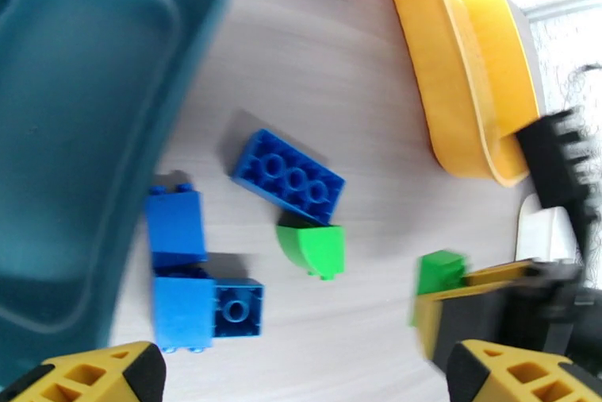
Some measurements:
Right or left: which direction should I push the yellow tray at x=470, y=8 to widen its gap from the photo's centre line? Right
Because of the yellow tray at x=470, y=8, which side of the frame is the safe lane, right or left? Left
